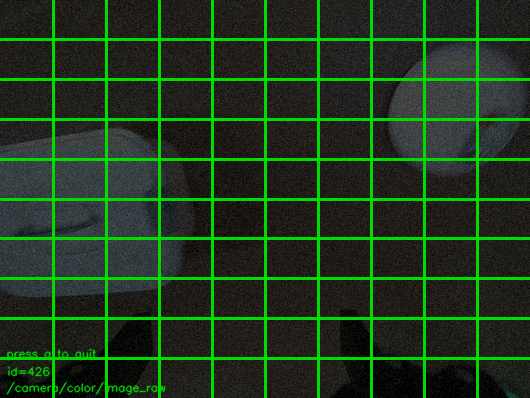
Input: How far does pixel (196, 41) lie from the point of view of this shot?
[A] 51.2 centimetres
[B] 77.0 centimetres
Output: [A]
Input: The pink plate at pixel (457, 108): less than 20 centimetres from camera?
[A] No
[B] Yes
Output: [A]
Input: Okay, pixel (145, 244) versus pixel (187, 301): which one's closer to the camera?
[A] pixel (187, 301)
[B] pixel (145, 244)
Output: [B]
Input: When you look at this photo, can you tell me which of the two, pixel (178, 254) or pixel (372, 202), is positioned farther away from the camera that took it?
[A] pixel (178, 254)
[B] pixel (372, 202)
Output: [B]
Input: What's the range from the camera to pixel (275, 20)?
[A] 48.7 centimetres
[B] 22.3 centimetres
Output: [A]
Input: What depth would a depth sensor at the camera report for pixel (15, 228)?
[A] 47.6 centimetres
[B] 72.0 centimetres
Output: [A]
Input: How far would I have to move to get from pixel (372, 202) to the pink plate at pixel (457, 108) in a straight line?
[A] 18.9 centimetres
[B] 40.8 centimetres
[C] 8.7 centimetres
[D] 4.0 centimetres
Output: [A]
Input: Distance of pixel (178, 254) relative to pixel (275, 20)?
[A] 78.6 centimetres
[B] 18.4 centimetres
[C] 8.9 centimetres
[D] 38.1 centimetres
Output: [D]
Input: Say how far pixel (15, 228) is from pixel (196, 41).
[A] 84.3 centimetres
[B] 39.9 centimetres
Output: [B]
